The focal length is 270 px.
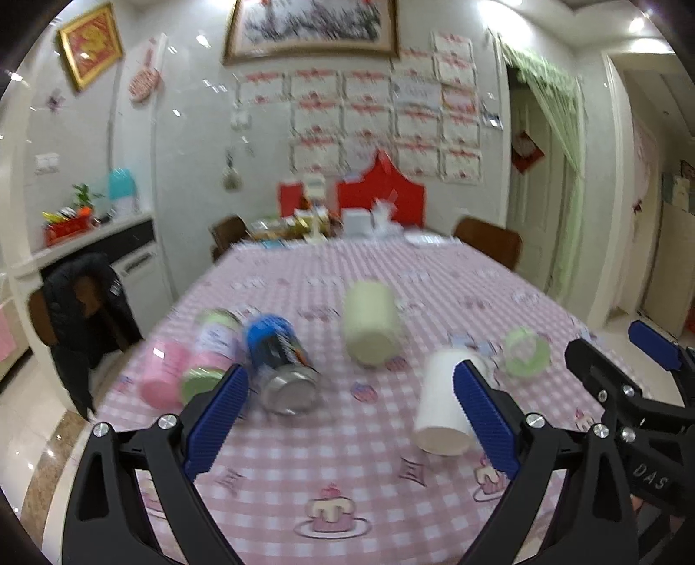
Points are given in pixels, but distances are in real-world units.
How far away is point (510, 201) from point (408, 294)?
2.246 metres

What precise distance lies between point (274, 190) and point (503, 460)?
1.430m

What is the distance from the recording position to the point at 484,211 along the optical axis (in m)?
1.464

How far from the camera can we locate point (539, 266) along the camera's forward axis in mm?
1991

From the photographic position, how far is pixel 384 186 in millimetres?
1150

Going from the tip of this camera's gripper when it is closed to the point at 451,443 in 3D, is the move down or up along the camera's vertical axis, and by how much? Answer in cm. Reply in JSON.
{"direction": "down", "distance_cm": 9.6}

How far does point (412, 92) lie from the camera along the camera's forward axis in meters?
1.142

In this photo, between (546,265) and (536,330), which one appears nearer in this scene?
(536,330)

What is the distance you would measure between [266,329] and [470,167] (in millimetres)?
1532

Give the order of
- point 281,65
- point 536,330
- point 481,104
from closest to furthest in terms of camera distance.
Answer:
point 536,330 → point 281,65 → point 481,104

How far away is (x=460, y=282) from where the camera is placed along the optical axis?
0.586 m

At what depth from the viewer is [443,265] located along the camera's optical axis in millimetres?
698

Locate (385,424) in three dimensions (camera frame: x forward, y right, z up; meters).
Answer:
(0.244, 0.036, -0.135)

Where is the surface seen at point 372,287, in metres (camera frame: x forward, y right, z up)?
(0.369, 0.031, 0.005)

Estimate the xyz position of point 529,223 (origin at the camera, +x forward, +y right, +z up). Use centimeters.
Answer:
(197.7, 163.3, 61.0)

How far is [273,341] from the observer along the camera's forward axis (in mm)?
267

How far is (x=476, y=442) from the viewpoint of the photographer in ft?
0.694

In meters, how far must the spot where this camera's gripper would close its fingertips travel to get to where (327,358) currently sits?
0.224

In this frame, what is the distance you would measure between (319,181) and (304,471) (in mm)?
841

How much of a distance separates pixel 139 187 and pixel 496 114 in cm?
219.9

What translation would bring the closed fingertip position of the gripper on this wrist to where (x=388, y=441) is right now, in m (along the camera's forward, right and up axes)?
(0.095, 0.037, -0.109)

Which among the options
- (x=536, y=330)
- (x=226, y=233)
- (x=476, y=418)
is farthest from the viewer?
(x=226, y=233)

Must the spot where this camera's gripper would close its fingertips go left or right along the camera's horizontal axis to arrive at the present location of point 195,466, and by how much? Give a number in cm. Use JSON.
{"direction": "left", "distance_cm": 4.7}

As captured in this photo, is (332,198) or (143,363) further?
(332,198)

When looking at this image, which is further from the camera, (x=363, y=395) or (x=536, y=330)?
(x=536, y=330)

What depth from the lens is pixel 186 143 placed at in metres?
1.106

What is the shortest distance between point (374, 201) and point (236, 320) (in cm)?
99.3
